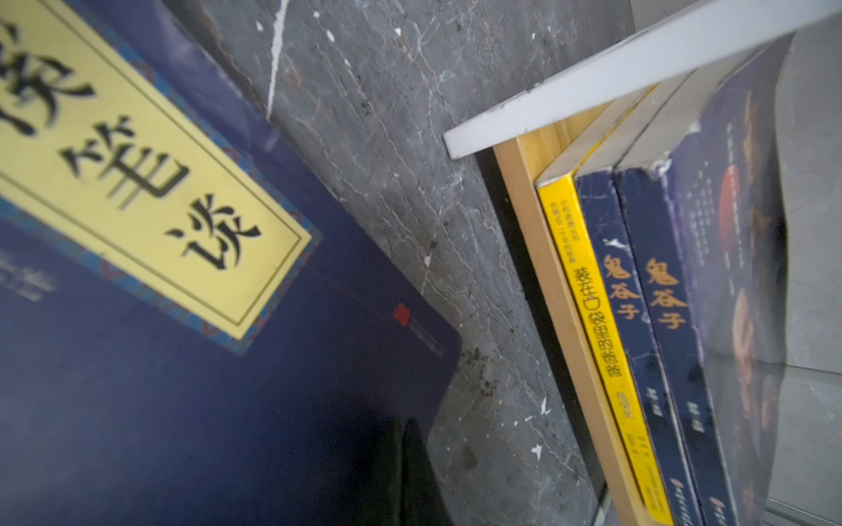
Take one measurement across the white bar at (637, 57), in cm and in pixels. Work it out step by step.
Real size ≈ 1.4 cm
Endpoints: (630, 36), (648, 86)
Apparent size = √((648 − 630)² + (86 − 36)²) = 53 px
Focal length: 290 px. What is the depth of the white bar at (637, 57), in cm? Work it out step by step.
Distance from the camera = focal length × real size ÷ apparent size = 290 × 1.4 ÷ 53 = 7.7 cm
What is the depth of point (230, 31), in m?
0.088
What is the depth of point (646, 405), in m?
0.136
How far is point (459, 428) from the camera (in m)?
0.141
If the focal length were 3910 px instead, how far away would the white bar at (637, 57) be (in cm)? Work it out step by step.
Distance from the camera = focal length × real size ÷ apparent size = 3910 × 1.4 ÷ 53 = 103.3 cm
